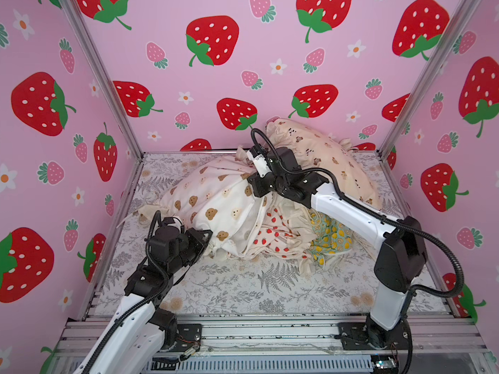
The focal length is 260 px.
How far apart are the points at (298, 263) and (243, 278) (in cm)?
19.7
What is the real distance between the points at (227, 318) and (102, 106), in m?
0.911
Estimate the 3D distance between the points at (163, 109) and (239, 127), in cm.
34.0
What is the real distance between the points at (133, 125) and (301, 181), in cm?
86.3
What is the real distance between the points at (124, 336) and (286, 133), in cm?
83.2
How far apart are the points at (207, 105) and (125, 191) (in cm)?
53.2
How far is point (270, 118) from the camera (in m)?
1.156
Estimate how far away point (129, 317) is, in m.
0.501
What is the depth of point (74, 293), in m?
0.804
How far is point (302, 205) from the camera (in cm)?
63.3
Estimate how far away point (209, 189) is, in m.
0.867
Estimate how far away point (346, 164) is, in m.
0.917
